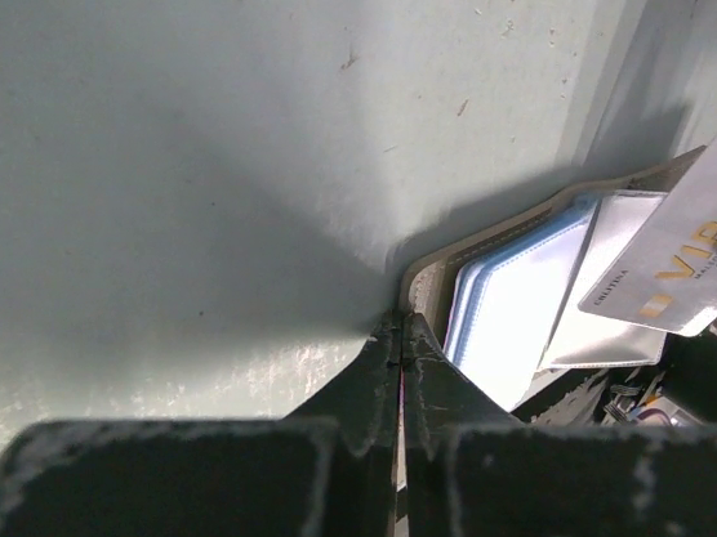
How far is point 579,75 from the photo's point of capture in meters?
0.147

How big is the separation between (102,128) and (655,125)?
19.0cm

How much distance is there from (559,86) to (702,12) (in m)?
0.079

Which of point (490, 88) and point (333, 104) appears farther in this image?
point (490, 88)

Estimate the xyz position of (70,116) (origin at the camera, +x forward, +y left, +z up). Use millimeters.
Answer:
(76, 38, 20)

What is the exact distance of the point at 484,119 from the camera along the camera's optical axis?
5.13 inches

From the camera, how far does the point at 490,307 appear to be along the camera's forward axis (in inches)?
6.32

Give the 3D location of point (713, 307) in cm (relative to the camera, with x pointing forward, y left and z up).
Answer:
(19.1, -13.0, -1.4)

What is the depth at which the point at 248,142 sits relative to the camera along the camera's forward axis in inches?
3.71

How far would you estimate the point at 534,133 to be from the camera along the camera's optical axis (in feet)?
0.484

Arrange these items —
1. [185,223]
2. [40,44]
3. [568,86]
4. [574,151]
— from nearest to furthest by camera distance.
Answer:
1. [40,44]
2. [185,223]
3. [568,86]
4. [574,151]

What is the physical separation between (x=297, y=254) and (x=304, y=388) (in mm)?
42

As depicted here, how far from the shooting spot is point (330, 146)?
0.347 ft

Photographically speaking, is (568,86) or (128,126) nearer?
(128,126)

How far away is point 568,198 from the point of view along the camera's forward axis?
176 millimetres

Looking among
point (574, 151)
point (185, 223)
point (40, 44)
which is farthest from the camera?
point (574, 151)

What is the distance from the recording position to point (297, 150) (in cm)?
10.1

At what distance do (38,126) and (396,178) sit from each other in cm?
6.9

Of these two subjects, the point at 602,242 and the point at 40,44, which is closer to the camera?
the point at 40,44

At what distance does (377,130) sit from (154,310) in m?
0.054

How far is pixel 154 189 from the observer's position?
3.49 inches

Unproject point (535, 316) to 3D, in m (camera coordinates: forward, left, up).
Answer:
(0.187, -0.061, -0.016)

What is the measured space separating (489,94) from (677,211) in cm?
8.4
